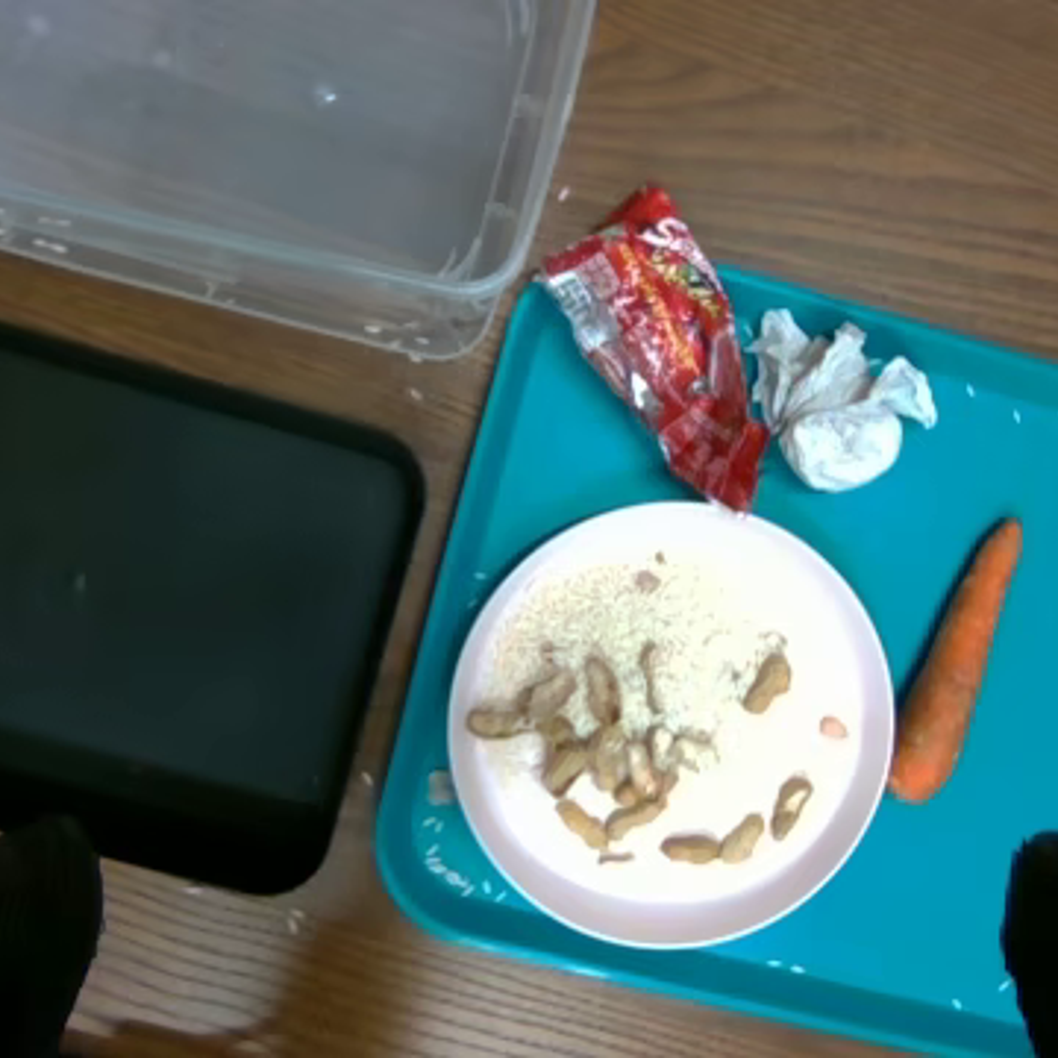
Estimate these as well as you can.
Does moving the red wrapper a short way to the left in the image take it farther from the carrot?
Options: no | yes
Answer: yes
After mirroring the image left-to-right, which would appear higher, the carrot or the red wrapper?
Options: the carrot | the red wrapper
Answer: the red wrapper
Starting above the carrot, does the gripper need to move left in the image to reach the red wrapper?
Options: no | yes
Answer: yes
